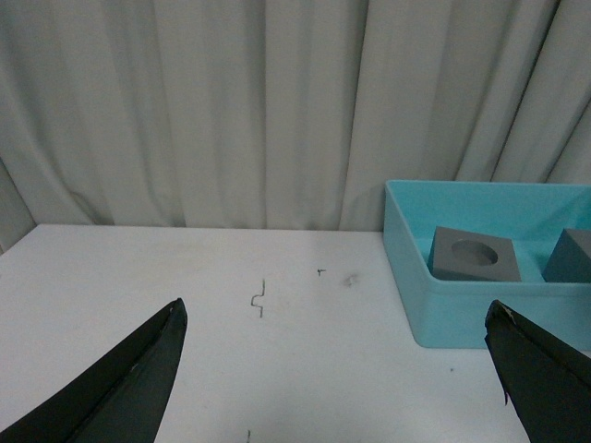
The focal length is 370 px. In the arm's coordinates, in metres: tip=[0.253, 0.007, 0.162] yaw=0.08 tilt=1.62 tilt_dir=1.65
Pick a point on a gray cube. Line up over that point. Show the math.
Gray cube: pixel (463, 254)
Spot straight below the gripper: below the image
Error right in the image ≈ 0.198 m
Error up in the image ≈ 0.289 m
Image right, in the arm's axes = (cos(yaw), sin(yaw)) = (cos(0.08), sin(0.08)) = (0.997, 0.080)
Image up, in the arm's axes = (-sin(yaw), cos(yaw)) = (-0.080, 0.997)
Move = error right * image right + error up * image up = 0.198 * (0.997, 0.080) + 0.289 * (-0.080, 0.997) = (0.174, 0.304) m
Goal = tip + move = (0.253, 0.007) + (0.174, 0.304) = (0.427, 0.311) m
Distance to move = sqrt(0.174^2 + 0.304^2) = 0.350 m
Lined up before the move (within 0.02 m)? 0.350 >= 0.02, so no
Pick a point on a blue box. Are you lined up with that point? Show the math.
Blue box: pixel (446, 311)
Spot straight below the gripper: below the image
Error right in the image ≈ 0.153 m
Error up in the image ≈ 0.210 m
Image right, in the arm's axes = (cos(yaw), sin(yaw)) = (cos(0.08), sin(0.08)) = (0.997, 0.080)
Image up, in the arm's axes = (-sin(yaw), cos(yaw)) = (-0.080, 0.997)
Move = error right * image right + error up * image up = 0.153 * (0.997, 0.080) + 0.210 * (-0.080, 0.997) = (0.136, 0.222) m
Goal = tip + move = (0.253, 0.007) + (0.136, 0.222) = (0.389, 0.229) m
Distance to move = sqrt(0.136^2 + 0.222^2) = 0.260 m
Lined up (within 0.02 m)? 0.260 >= 0.02, so no
